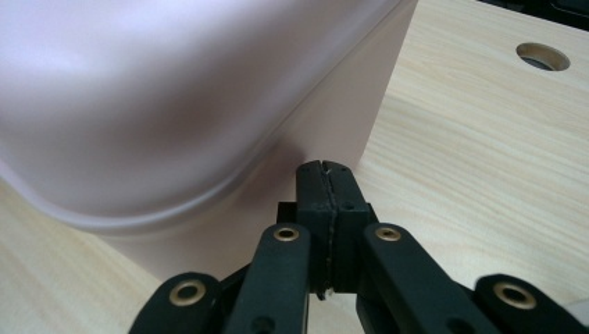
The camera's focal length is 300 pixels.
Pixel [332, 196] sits nine centimetres from the camera.
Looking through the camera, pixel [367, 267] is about seven centimetres away.
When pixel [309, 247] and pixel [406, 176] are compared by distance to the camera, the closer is pixel [309, 247].
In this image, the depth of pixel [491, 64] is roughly thirty centimetres.
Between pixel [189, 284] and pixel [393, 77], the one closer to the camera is pixel [189, 284].
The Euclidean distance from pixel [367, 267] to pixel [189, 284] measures four centimetres.
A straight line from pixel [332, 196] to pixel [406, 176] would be fifteen centimetres long.
